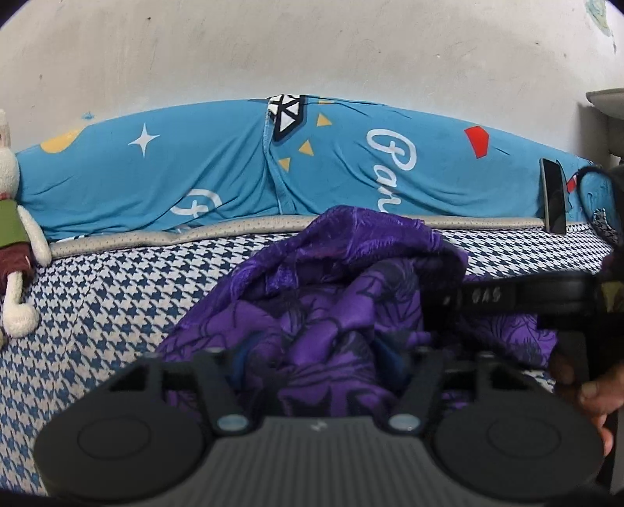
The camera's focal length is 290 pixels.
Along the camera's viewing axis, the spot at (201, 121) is 33.6 cm out.
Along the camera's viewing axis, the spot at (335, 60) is 39.2 cm out.
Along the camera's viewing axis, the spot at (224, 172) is 35.9 cm out.
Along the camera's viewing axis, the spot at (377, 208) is 42.2 cm out.
